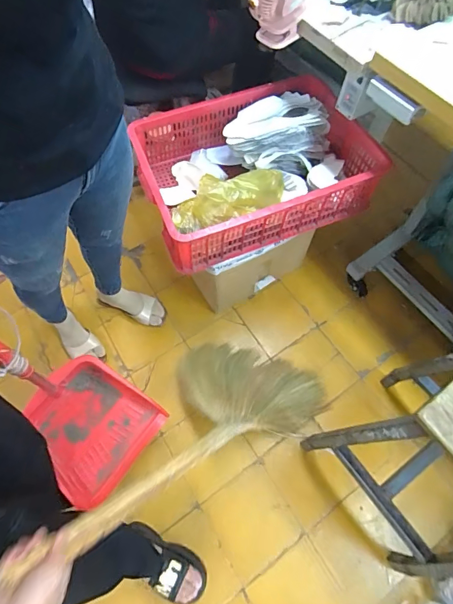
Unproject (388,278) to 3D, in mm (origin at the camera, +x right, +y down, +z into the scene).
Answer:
(539, -92, 1391)

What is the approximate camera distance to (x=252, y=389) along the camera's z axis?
1.29 m

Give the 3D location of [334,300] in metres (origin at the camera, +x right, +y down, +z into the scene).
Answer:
(0.365, -0.019, 1.427)

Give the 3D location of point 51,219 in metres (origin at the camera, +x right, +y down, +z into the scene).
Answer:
(-0.275, -0.131, 0.597)

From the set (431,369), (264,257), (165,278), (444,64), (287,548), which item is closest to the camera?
(444,64)

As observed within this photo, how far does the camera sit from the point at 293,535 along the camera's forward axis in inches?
45.62

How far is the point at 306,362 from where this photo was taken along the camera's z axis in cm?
133.1

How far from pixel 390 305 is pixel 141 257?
885 millimetres

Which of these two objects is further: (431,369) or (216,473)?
(216,473)

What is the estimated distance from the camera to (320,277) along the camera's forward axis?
1.46 meters

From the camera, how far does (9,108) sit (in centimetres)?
42.7

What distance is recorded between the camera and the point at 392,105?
32.09 inches

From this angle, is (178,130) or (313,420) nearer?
(178,130)

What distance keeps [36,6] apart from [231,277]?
105.4 centimetres

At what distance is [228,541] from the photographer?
114.9cm

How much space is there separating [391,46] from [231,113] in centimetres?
46.6

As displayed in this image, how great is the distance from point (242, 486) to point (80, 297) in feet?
2.50

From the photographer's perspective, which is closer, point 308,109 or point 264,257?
point 308,109

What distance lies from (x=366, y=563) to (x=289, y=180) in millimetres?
1004

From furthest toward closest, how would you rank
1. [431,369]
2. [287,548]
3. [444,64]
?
[287,548]
[431,369]
[444,64]

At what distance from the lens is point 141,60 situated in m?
1.01

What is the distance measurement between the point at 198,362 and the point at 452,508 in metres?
0.78

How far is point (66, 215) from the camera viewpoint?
2.121ft
